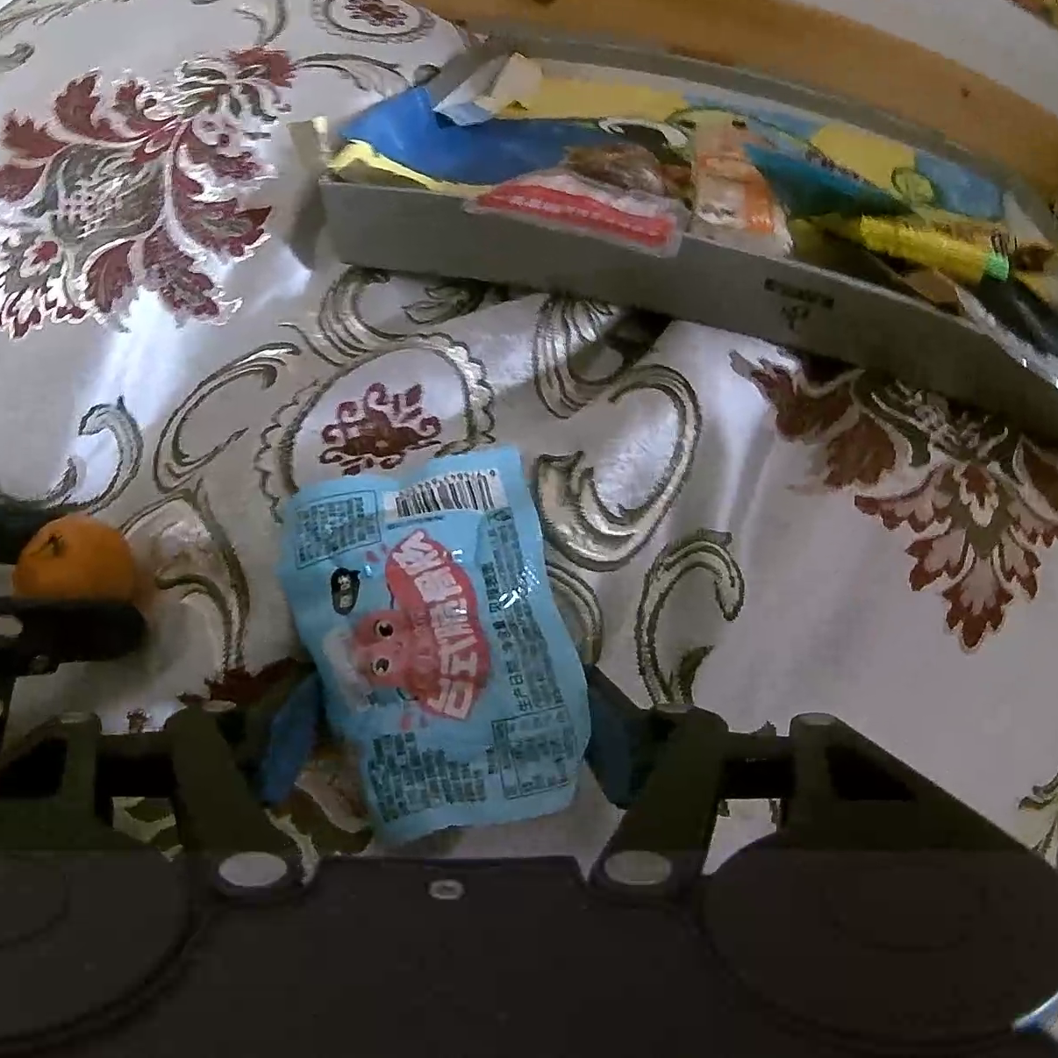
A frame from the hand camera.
(1) I'm curious how wide the light-blue snack packet at (x=418, y=589) is. I need it in centimetres.
Solution: 5.1 cm
(2) Give me the direct distance from the small orange at (x=76, y=556) to the light-blue snack packet at (x=418, y=589). I need it in centimetres.
Solution: 9.4 cm
(3) What's the distance to the small orange at (x=76, y=556) from the camera position? I need it in centimetres.
Solution: 15.5 cm
